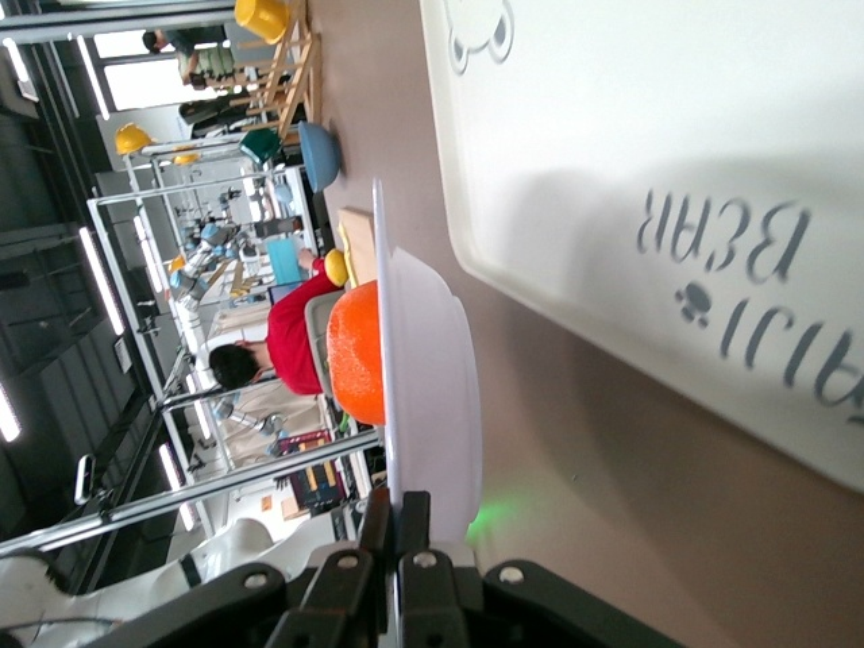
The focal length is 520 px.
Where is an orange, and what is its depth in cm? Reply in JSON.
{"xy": [355, 324], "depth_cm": 23.4}
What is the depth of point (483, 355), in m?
0.511
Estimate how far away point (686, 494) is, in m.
0.268
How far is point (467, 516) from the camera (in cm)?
18.1
